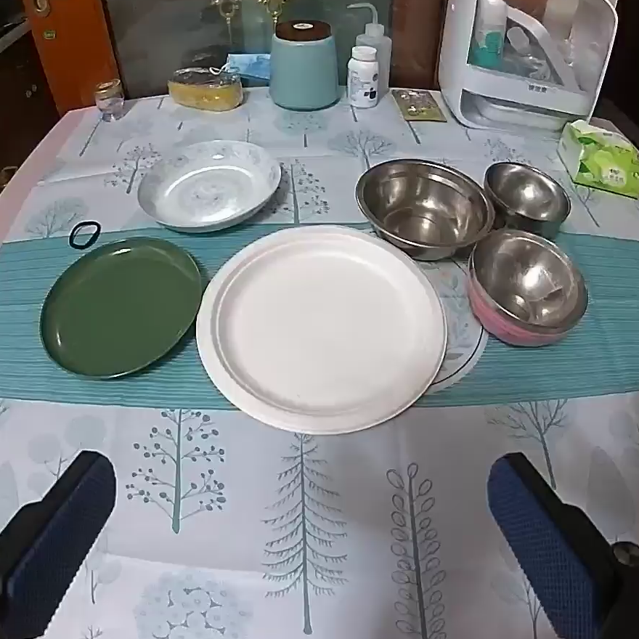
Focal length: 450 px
**Question:** To make the centring error on the small steel bowl at (527, 196) worse, should the camera be rotated left or right?
A: right B: left
**Answer:** B

**Question:** Which half of a mirrored copy of this photo contains the part of the large steel bowl at (424, 207), right or left?
A: left B: right
**Answer:** A

